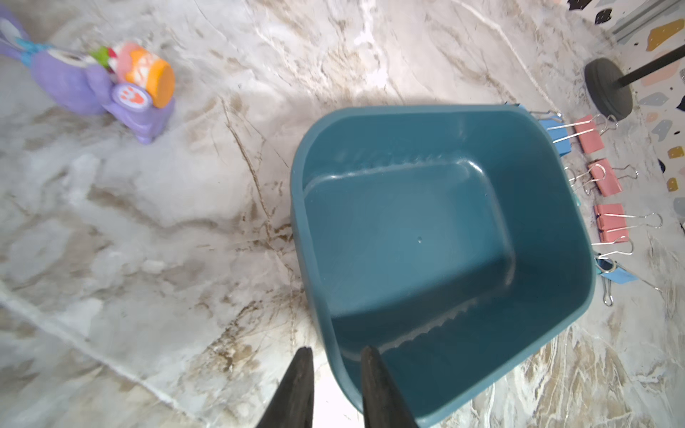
Measure the sideways offset of the dark teal storage box at (443, 244) from the jaws. Use a full sentence. -> I need to move sideways to line up with the dark teal storage box at (443, 244), and the move is 0.097 m to the right.
Along the gripper's pointing direction, would the purple-and-orange toy at (120, 81) lie beyond a 0.1 m advance? (Y/N) -> N
I need to line up with the purple-and-orange toy at (120, 81). How far sideways? Use a full sentence. -> The sideways correction needed to align the end effector with the purple-and-orange toy at (120, 81) is 0.114 m to the left.
If we only count the gripper's forward direction, how far is the dark teal storage box at (443, 244) from the fingertips? Use a full sentence. -> For the fingertips to be even with the dark teal storage box at (443, 244), the arm must advance 0.129 m.
